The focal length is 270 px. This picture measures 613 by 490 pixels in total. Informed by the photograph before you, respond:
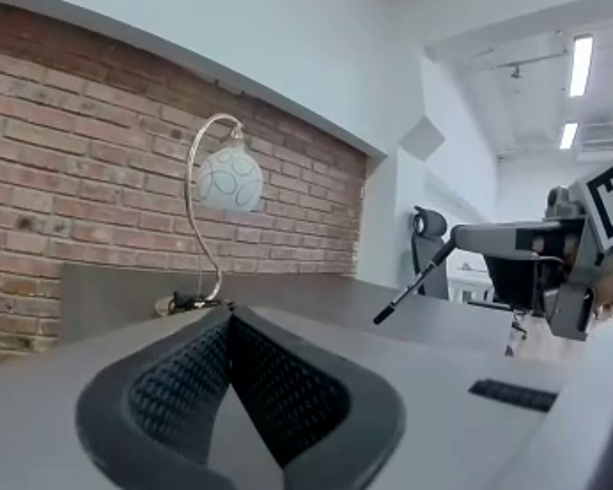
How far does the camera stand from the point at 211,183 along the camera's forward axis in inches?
17.44

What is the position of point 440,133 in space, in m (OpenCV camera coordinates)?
(0.841, -0.621, 1.531)

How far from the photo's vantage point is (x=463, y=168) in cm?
293.3

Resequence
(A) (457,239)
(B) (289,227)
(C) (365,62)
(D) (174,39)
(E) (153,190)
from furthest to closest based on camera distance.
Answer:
(C) (365,62) → (B) (289,227) → (E) (153,190) → (D) (174,39) → (A) (457,239)

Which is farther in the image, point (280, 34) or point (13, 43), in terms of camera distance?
point (280, 34)

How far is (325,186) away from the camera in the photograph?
4.308 ft

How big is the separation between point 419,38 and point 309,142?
109.2 cm

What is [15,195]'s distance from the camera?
41.4cm

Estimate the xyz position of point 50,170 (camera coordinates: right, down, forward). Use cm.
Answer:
(-65.6, -15.7, 47.0)

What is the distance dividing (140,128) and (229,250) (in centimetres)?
52.6

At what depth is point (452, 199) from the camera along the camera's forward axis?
9.151ft

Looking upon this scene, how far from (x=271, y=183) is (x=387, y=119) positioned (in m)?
0.862

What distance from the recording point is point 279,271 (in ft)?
3.804

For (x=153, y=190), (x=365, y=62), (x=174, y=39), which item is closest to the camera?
(x=174, y=39)

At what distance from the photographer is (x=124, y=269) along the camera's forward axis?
25.89 inches

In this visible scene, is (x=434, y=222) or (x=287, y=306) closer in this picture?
(x=287, y=306)

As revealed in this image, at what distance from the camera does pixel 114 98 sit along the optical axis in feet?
1.801

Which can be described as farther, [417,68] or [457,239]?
[417,68]

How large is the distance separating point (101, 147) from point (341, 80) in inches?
41.76

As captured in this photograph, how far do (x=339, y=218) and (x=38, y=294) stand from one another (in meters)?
1.305

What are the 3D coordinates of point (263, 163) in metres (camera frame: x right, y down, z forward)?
(-0.163, -0.316, 1.008)

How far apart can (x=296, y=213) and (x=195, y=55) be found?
2.510 feet

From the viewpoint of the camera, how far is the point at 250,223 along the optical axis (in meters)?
1.007
